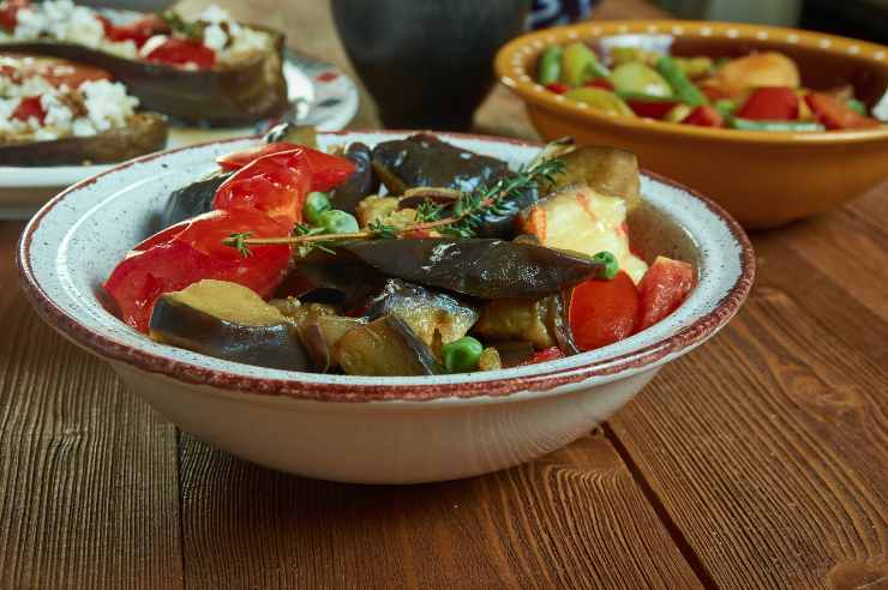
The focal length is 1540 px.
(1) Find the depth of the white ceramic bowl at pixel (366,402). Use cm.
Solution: 33.8 cm
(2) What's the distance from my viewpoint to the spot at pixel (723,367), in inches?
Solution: 19.0 in
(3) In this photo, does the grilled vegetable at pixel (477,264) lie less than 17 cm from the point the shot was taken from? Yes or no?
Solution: No
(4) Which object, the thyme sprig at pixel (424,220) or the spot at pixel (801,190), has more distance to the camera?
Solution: The spot at pixel (801,190)
